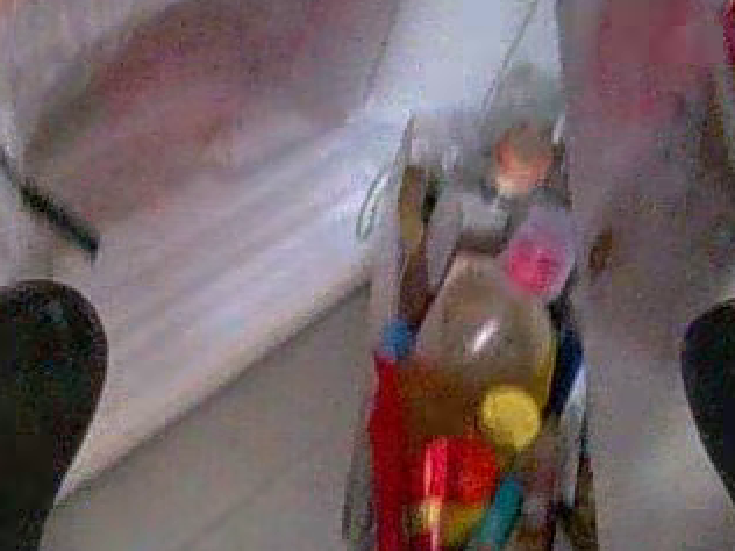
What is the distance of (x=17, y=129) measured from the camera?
21.1 centimetres

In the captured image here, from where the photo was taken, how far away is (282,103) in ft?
2.49

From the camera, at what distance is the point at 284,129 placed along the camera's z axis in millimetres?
794

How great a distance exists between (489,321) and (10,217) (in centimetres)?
40.9

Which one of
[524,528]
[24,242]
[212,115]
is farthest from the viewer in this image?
[212,115]

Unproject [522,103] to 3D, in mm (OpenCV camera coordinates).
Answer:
(127, -142, 769)

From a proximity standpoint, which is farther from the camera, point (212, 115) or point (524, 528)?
point (212, 115)

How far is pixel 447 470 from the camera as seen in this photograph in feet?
1.75

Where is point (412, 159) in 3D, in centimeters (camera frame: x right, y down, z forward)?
(4.0, -10.5, 83.7)

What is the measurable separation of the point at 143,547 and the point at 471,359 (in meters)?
0.30

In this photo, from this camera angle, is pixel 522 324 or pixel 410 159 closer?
pixel 522 324

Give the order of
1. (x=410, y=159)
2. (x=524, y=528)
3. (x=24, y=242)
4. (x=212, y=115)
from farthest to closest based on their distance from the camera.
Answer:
(x=410, y=159)
(x=212, y=115)
(x=524, y=528)
(x=24, y=242)

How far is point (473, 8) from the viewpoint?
0.74 meters

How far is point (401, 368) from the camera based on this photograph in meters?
0.61

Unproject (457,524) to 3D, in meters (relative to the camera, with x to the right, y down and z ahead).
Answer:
(0.049, 0.136, 0.521)

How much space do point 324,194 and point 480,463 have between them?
0.35 metres

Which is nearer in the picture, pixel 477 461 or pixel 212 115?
pixel 477 461

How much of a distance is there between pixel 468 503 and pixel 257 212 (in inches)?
13.88

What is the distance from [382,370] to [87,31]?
0.39 m

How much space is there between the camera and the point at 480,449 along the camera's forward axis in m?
0.54

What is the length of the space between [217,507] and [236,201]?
0.25 metres

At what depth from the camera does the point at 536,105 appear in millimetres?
763

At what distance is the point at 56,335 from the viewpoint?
9.3 centimetres
